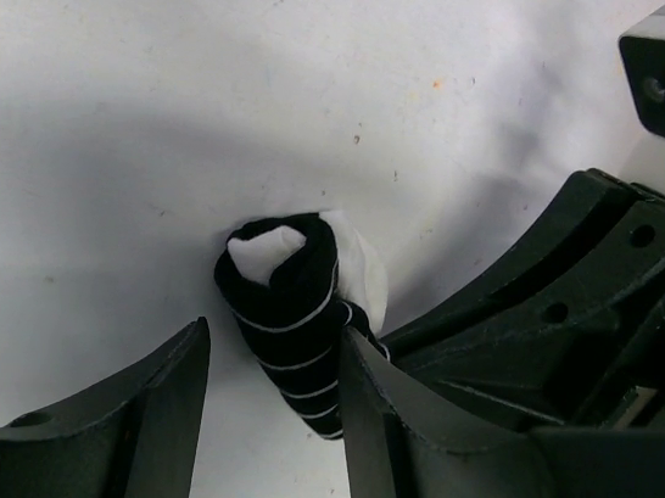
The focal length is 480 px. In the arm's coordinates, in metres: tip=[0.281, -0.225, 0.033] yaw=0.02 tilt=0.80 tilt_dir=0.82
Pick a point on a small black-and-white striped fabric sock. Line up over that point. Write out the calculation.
Small black-and-white striped fabric sock: pixel (291, 314)
Going straight down, the gripper lands at: (268, 332)
Gap right in the picture ≈ 0.006 m
Gap up in the picture ≈ 0.007 m
Picture right, in the arm's axes = (cos(yaw), sin(yaw)) = (cos(0.02), sin(0.02)) = (1.000, 0.020)
Picture up, in the arm's axes = (-sin(yaw), cos(yaw)) = (-0.020, 1.000)
Move = gap right × picture right + gap up × picture up = 0.006 × (1.000, 0.020) + 0.007 × (-0.020, 1.000) = (0.006, 0.007) m
Target = tip + move = (0.281, -0.225) + (0.006, 0.007) = (0.287, -0.218) m
Distance to move = √(0.006² + 0.007²) = 0.009 m
Already lined up (within 0.02 m)? 0.009 < 0.02, so yes
